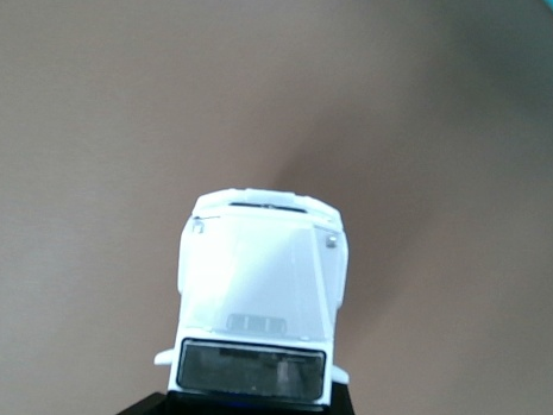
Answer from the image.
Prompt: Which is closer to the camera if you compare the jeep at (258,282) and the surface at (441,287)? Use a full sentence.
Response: Of the two, the jeep at (258,282) and the surface at (441,287), the one nearest the camera is the jeep at (258,282).

